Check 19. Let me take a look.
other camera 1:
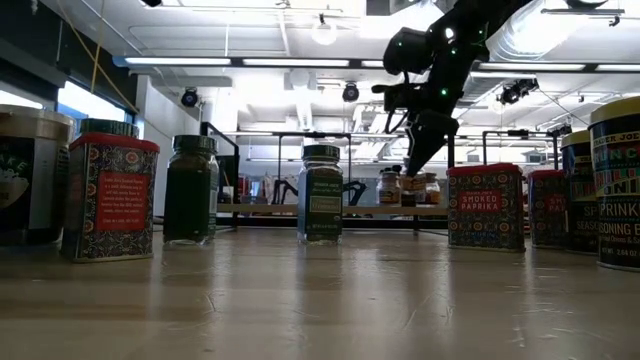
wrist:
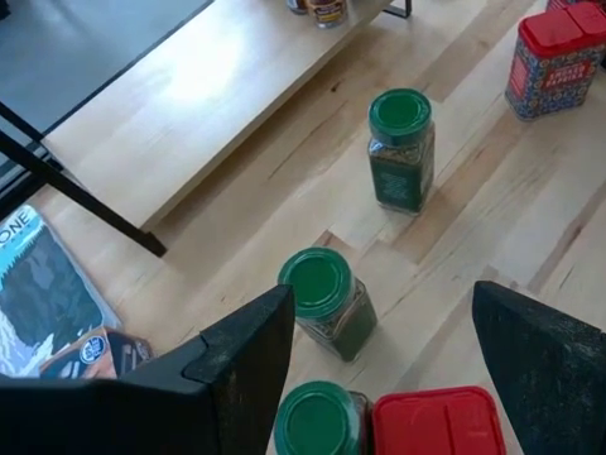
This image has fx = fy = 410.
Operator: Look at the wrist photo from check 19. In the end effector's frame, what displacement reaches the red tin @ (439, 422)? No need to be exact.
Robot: 4 centimeters right, then 11 centimeters down, then 7 centimeters forward
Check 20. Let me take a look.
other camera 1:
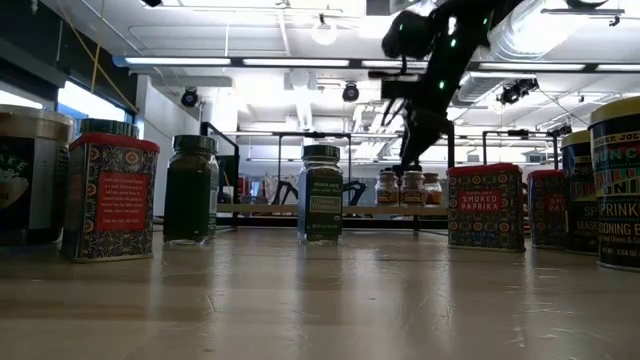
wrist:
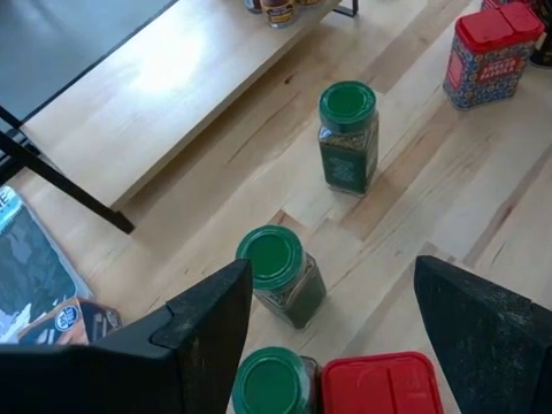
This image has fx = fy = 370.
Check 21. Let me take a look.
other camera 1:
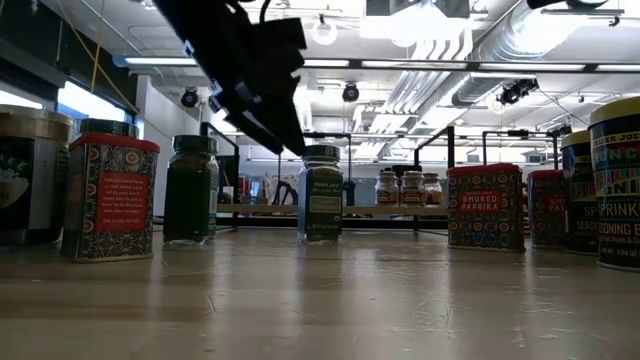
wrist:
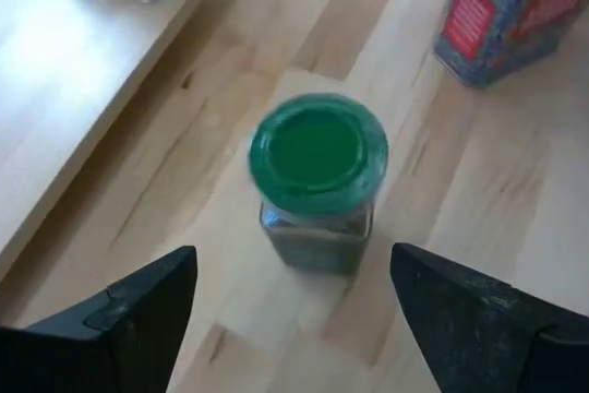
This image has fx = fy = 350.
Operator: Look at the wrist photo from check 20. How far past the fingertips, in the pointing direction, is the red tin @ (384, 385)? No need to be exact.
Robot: roughly 7 centimeters
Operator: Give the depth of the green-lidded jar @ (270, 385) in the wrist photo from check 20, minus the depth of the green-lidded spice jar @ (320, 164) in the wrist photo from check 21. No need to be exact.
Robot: 9 centimeters
